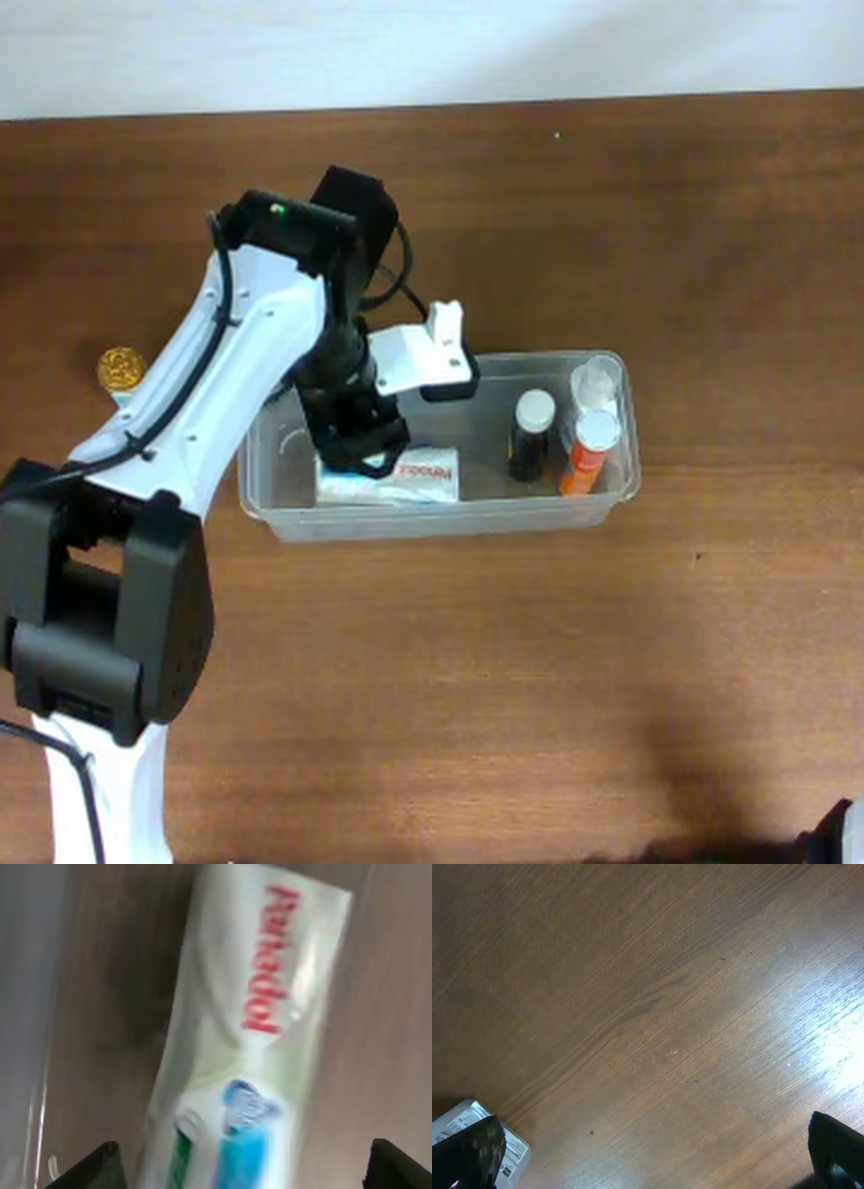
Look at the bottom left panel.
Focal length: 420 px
the box @ (248, 1039) camera depth	14.0cm
gripper line to the box @ (248, 1039), vertical (wrist cam)	up 0.3cm
